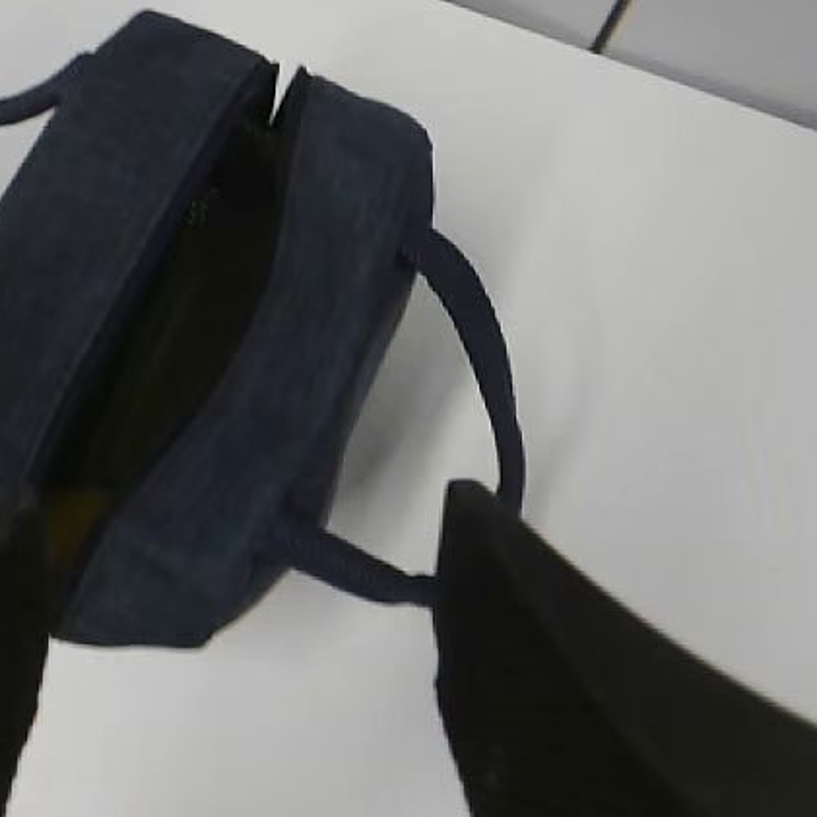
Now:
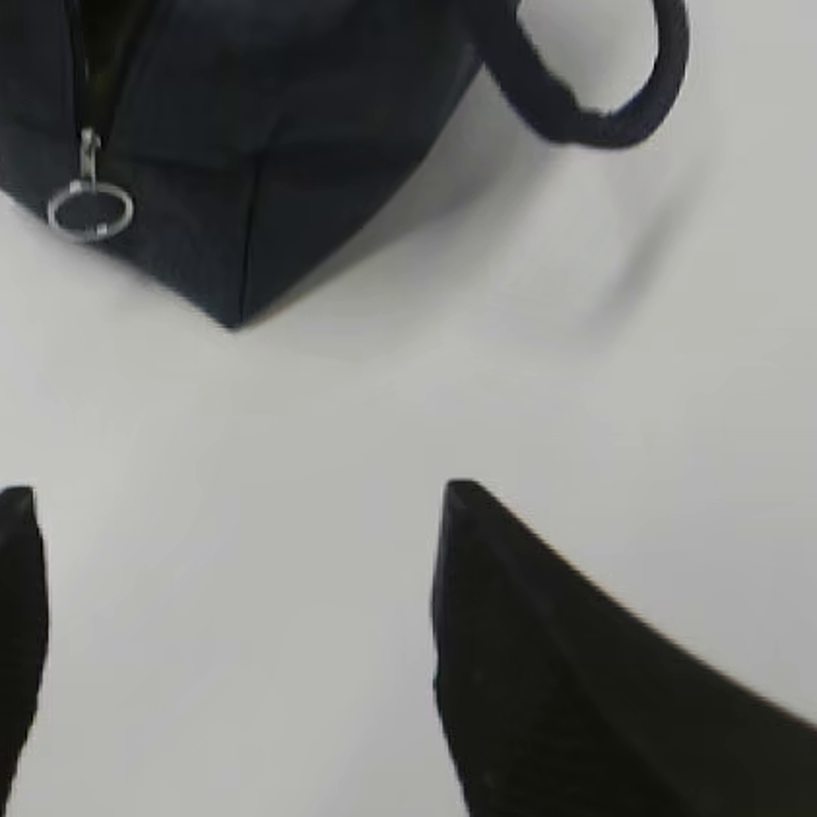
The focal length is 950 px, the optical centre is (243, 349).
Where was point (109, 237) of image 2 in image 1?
hidden
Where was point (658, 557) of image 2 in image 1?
hidden
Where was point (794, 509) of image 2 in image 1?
hidden
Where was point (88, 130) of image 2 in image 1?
hidden
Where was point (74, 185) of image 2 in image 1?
hidden
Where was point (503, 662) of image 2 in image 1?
on the gripper
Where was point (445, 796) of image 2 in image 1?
out of view
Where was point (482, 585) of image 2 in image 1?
on the gripper
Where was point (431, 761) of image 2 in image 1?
out of view
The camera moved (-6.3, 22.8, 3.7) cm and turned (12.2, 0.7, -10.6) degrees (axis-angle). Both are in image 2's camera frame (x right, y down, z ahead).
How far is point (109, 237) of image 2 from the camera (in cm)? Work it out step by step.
In image 1: hidden, so can't triangulate
Depth ≈ 37.8 cm
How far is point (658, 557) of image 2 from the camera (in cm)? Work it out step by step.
In image 1: hidden, so can't triangulate
Depth ≈ 34.8 cm
